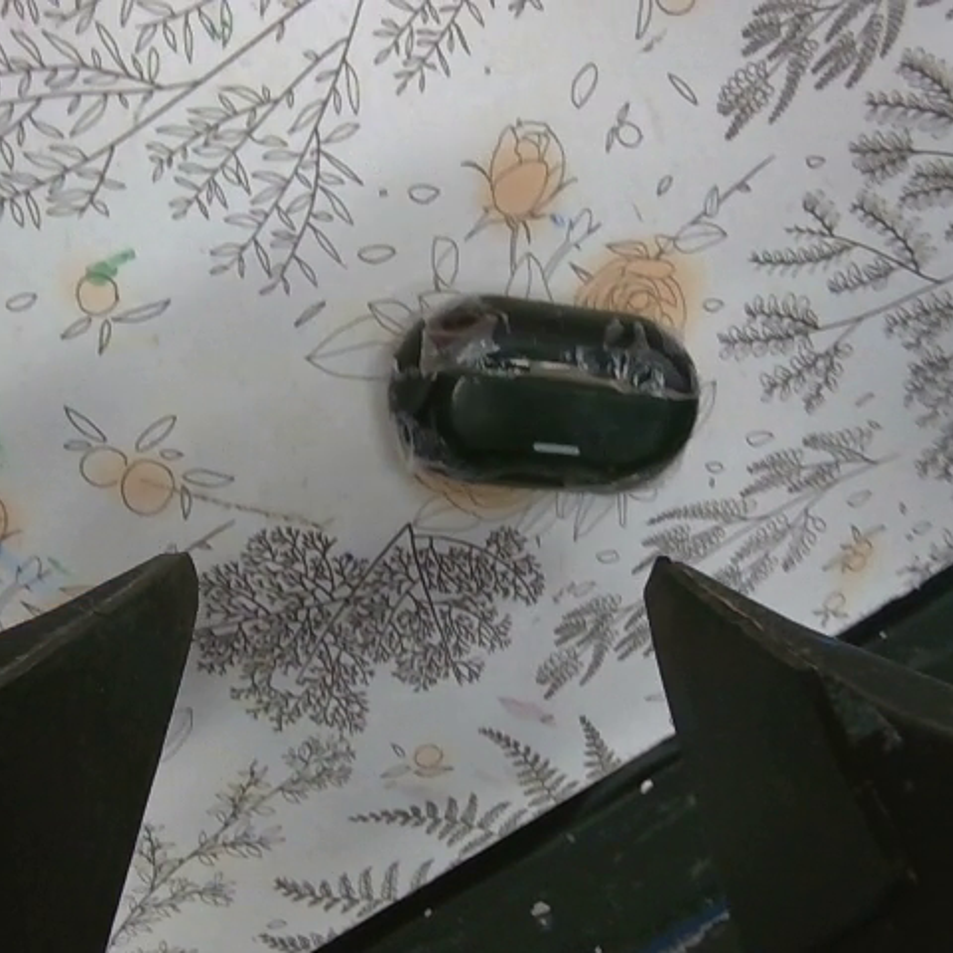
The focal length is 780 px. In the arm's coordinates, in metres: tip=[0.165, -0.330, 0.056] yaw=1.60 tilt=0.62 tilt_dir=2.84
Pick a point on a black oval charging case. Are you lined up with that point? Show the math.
Black oval charging case: at (513, 392)
Spot straight below the gripper: (390, 516)
Offset right in the picture: about 0.020 m
Offset up in the picture: about 0.033 m
Picture right, in the arm's axes = (cos(yaw), sin(yaw)) = (cos(1.60), sin(1.60)) = (-0.029, 1.000)
Picture up, in the arm's axes = (-sin(yaw), cos(yaw)) = (-1.000, -0.029)
Move = offset right * picture right + offset up * picture up = 0.020 * (-0.029, 1.000) + 0.033 * (-1.000, -0.029) = (-0.034, 0.019) m
Target = tip + move = (0.165, -0.330) + (-0.034, 0.019) = (0.131, -0.311) m
Distance to move = sqrt((-0.034)^2 + 0.019^2) = 0.039 m
Lined up (within 0.02 m)? 0.039 >= 0.02, so no
